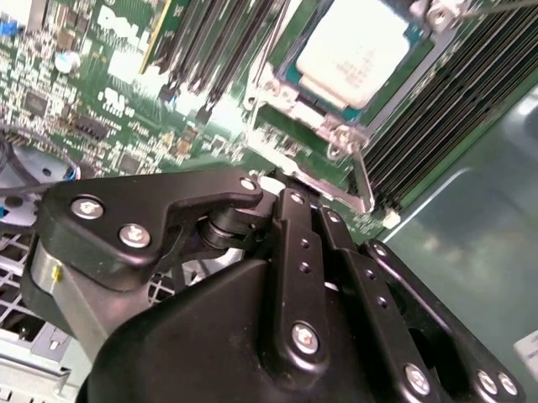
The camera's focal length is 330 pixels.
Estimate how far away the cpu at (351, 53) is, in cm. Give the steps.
Actual span ≈ 5.8 cm
Endpoints: (305, 21), (397, 86)
Apparent span = √((397 - 305)² + (86 - 21)²) = 113 px
Depth = focal length · actual span / apparent span = 330 · 5.8 / 113 = 16.9 cm
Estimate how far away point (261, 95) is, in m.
0.176
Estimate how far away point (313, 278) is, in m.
0.084
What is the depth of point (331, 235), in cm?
11.6
